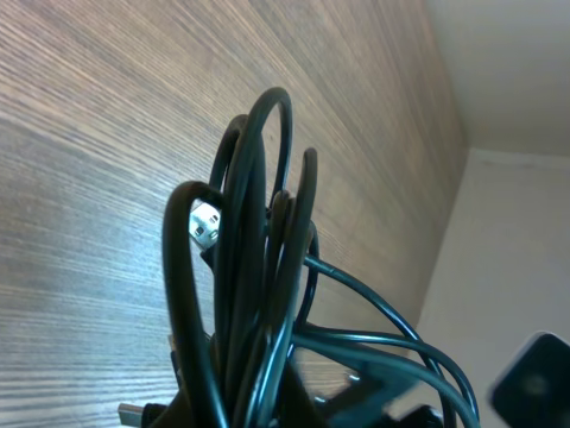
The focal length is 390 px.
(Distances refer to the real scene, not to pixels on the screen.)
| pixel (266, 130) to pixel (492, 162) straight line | 72.8 cm. |
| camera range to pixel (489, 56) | 61.0 cm. |
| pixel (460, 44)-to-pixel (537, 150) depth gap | 22.5 cm. |
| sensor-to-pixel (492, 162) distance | 88.0 cm. |
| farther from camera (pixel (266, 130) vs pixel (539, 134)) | Pixel (539, 134). |
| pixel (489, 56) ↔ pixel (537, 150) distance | 31.3 cm. |
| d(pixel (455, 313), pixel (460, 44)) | 52.6 cm. |
